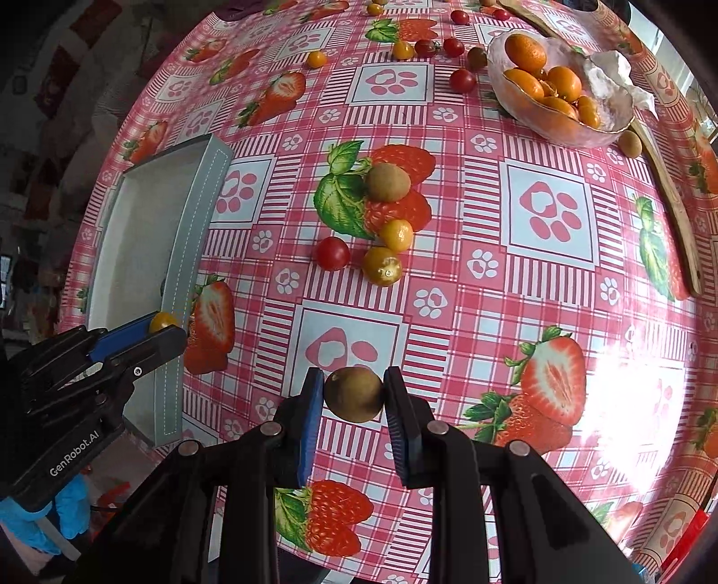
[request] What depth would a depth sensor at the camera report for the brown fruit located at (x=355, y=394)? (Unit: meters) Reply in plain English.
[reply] The depth is 0.107m.
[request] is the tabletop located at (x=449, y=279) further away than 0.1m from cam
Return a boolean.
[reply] true
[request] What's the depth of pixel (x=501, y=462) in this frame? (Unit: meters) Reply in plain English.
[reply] Maybe 0.061m.
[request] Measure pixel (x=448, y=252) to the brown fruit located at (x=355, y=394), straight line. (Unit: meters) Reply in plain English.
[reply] They're about 0.104m apart.
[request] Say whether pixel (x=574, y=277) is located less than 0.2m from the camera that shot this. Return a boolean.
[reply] true
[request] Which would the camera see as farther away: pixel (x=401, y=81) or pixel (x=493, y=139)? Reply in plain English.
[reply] Pixel (x=401, y=81) is more distant.
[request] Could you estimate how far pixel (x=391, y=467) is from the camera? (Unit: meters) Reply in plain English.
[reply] Estimated at 0.154m.
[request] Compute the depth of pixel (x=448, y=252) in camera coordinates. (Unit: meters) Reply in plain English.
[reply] It's 0.160m away.
